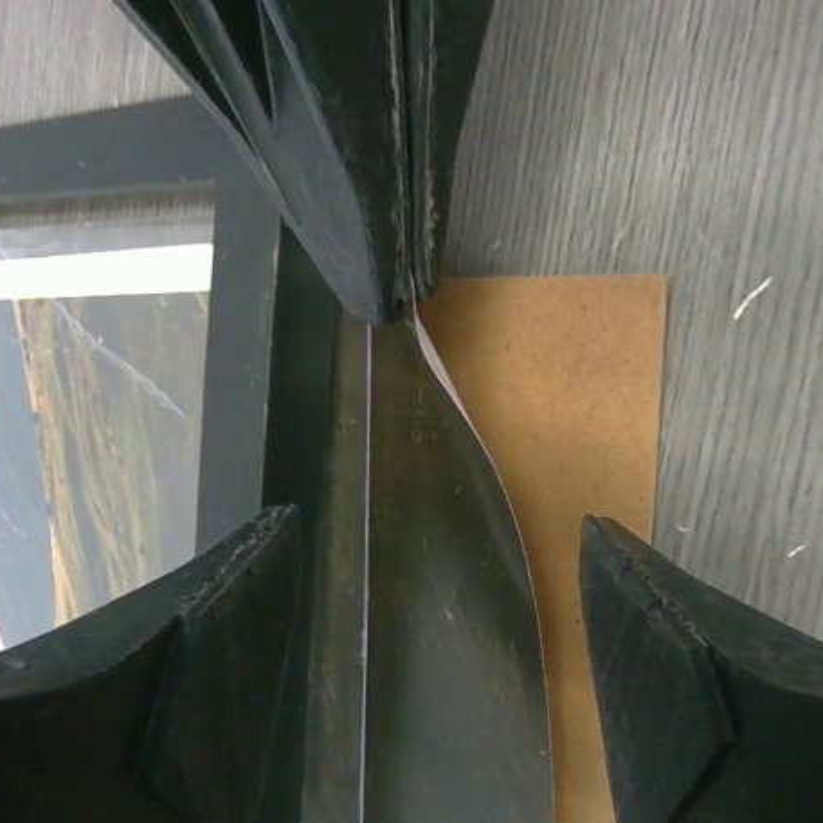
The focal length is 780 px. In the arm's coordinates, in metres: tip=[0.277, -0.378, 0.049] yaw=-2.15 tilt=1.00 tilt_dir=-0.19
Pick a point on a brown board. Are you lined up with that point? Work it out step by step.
Brown board: at (550, 341)
Spot straight below the gripper: (496, 520)
Gap right in the image: about 0.012 m
Gap up in the image: about 0.039 m
Image right, in the arm's axes = (cos(yaw), sin(yaw)) = (cos(-2.15), sin(-2.15)) = (-0.547, -0.837)
Image up, in the arm's axes = (-sin(yaw), cos(yaw)) = (0.837, -0.547)
Move = gap right * image right + gap up * image up = 0.012 * (-0.547, -0.837) + 0.039 * (0.837, -0.547) = (0.026, -0.031) m
Goal = tip + move = (0.277, -0.378) + (0.026, -0.031) = (0.303, -0.409) m
Distance to move = sqrt(0.026^2 + (-0.031)^2) = 0.040 m
Lined up (within 0.02 m)? 0.040 >= 0.02, so no
